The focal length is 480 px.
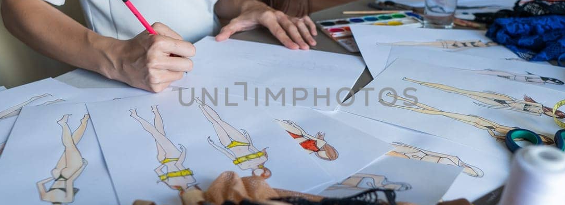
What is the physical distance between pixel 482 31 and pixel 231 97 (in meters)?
0.61

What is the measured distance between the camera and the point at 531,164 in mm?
381

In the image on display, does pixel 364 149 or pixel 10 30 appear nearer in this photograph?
pixel 364 149

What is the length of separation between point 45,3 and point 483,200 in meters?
0.80

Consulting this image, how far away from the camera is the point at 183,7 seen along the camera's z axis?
3.53 ft

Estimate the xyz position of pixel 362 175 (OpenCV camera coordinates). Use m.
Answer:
(0.10, 0.09, 0.58)

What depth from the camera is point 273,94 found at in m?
0.77

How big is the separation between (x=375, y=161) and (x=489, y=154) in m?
0.15

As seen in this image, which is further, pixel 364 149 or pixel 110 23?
pixel 110 23

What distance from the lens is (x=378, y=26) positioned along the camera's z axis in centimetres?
105

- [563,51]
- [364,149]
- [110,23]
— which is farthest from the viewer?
[110,23]

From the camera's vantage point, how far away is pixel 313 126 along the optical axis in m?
0.68

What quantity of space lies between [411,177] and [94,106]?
18.6 inches

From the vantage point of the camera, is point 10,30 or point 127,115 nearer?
point 127,115

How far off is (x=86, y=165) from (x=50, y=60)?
28.6 inches

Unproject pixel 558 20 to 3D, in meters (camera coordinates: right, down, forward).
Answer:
(0.55, -0.16, 0.94)

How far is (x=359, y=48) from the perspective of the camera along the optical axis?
3.06 ft

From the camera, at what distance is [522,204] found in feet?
1.34

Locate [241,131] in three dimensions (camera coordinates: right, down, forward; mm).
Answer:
(-56, 40, 669)

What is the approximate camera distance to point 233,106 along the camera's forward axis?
2.42 ft

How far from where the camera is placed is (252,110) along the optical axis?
2.38ft

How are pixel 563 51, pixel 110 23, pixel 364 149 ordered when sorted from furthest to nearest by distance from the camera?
pixel 110 23, pixel 563 51, pixel 364 149

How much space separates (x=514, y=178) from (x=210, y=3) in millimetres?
872
